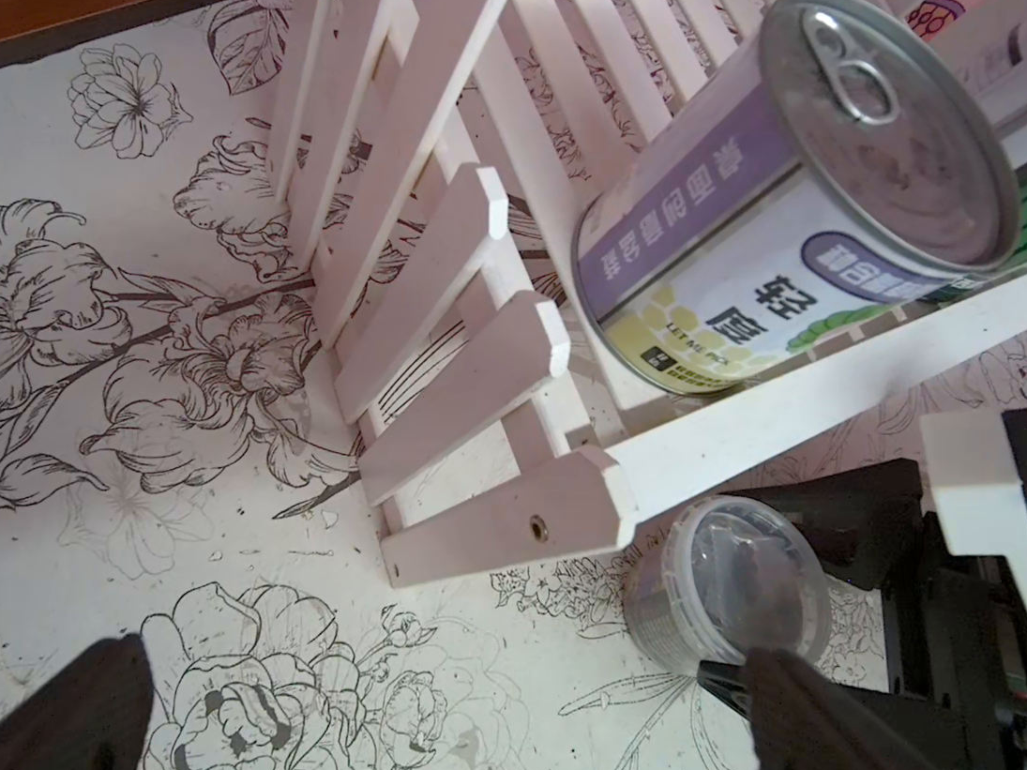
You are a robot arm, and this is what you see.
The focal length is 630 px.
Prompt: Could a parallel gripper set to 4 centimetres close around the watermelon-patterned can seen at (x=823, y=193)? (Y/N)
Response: N

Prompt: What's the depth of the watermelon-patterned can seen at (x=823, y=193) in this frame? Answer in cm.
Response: ~12.9 centimetres

